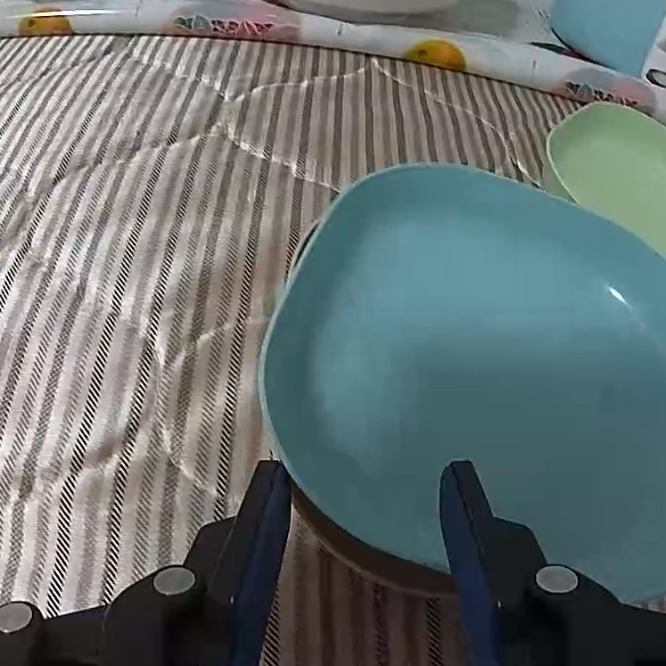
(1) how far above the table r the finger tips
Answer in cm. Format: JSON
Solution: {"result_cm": 3.6}
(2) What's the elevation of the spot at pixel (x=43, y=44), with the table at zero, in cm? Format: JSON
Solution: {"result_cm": 0.0}
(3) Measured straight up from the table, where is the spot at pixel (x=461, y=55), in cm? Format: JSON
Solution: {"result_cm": 1.6}
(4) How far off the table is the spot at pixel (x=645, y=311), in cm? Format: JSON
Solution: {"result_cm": 3.9}
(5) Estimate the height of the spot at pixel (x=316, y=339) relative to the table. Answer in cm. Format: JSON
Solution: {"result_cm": 2.8}
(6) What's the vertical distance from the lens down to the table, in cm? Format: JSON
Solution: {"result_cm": 16.2}
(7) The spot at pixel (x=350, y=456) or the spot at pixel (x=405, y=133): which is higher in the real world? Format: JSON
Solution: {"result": "spot at pixel (x=350, y=456)"}
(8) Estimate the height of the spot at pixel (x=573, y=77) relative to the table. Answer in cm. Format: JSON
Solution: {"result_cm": 2.0}
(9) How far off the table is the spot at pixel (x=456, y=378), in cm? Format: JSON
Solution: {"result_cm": 2.5}
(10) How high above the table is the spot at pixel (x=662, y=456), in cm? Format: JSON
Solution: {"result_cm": 3.5}
